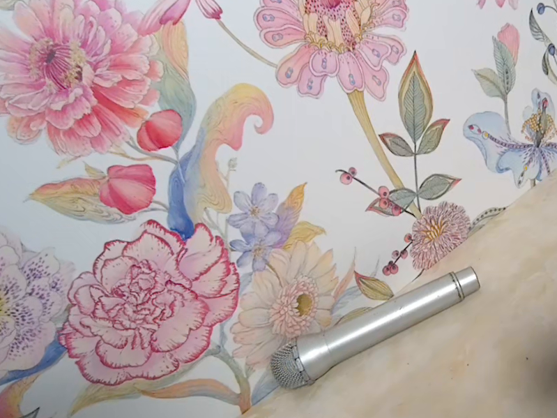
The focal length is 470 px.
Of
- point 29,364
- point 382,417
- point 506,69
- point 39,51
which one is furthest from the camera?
point 506,69

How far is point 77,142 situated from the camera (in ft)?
1.469

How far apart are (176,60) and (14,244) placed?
0.188 m

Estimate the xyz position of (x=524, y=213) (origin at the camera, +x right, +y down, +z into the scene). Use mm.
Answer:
(301, 2, 528)

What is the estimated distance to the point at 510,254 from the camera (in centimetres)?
48.2

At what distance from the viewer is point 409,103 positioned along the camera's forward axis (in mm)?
504

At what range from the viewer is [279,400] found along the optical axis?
50.6cm

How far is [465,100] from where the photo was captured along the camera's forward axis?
20.39 inches

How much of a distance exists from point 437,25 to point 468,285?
0.861 feet

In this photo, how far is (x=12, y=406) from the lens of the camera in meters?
0.476

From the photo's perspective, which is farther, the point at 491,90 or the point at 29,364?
the point at 491,90

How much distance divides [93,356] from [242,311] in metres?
0.129

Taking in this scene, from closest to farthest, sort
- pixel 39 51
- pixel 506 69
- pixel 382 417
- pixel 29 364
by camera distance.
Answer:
1. pixel 382 417
2. pixel 39 51
3. pixel 29 364
4. pixel 506 69

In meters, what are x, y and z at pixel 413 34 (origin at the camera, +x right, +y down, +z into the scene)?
(0.142, -0.172, 0.491)

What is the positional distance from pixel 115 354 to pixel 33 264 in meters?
0.098

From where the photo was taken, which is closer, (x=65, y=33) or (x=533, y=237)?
(x=65, y=33)

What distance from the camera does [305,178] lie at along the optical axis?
0.493m

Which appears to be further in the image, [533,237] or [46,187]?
[533,237]

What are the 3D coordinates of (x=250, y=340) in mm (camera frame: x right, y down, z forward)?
(-25, 128, 512)

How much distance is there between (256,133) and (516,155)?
12.64 inches

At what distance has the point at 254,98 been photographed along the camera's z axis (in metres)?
0.469

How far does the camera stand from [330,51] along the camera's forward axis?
475 mm

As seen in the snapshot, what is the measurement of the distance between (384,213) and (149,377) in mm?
278
